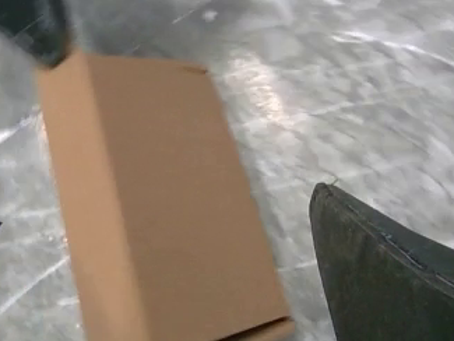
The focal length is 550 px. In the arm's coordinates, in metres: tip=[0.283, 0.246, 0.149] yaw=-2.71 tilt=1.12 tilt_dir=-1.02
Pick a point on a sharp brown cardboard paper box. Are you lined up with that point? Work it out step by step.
Sharp brown cardboard paper box: pixel (180, 292)
Spot straight below the gripper: (208, 218)
Offset right in the picture ≈ -0.007 m
Offset up in the picture ≈ -0.029 m
Picture right, in the arm's axes = (cos(yaw), sin(yaw)) = (cos(-2.71), sin(-2.71)) = (-0.908, -0.418)
Picture up, in the arm's axes = (-sin(yaw), cos(yaw)) = (0.418, -0.908)
Move = offset right · picture right + offset up · picture up = -0.007 · (-0.908, -0.418) + (-0.029) · (0.418, -0.908) = (-0.006, 0.029) m
Goal = tip + move = (0.283, 0.246) + (-0.006, 0.029) = (0.277, 0.275) m
Distance to move = √((-0.006)² + 0.029²) = 0.030 m
Lined up (within 0.02 m)? 0.030 ≥ 0.02, so no
